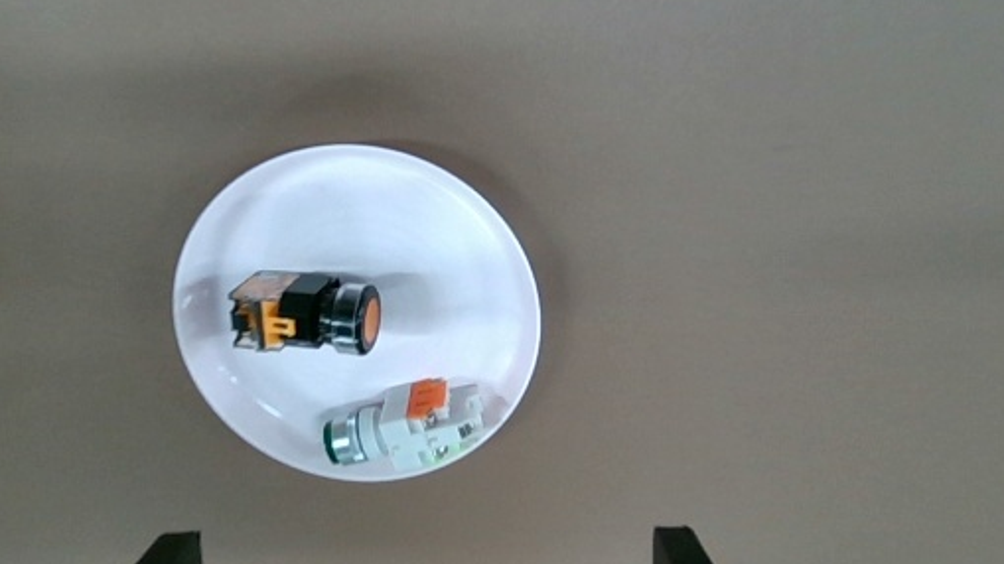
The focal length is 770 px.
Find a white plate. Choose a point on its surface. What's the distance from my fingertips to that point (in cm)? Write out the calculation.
Where the fingertips would meet: pixel (427, 543), depth ≈ 16.4 cm
White plate: pixel (375, 213), depth ≈ 37.7 cm
Ahead = object depth - fingertip depth = 37.7 - 16.4 = 21.3 cm
Right of the fingertips ≈ -3.9 cm
Down from the fingertips ≈ -8.5 cm
Total distance = √(ahead² + right² + down²) = √(21.3² + (-3.9)² + (-8.5)²) = 23.3 cm
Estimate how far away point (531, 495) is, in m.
0.433
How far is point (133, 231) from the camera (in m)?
0.389
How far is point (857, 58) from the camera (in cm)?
34.8
